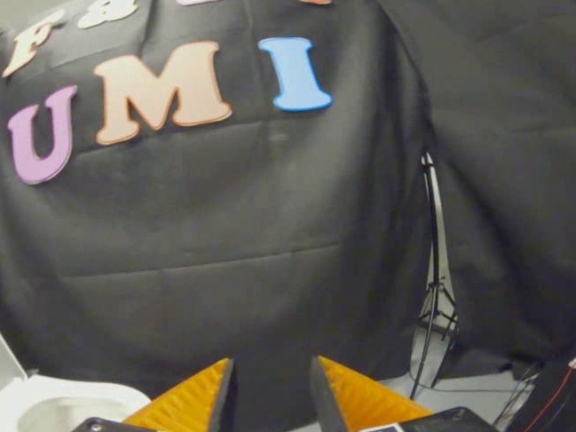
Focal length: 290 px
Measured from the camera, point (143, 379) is 56.3 centimeters away.
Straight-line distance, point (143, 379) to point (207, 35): 117.1 centimeters.
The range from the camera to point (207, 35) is 69.8 centimeters.
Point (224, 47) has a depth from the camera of 70.5 centimeters.
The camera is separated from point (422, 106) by 83.9 centimeters.
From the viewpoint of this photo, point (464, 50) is 69.1 centimeters away.
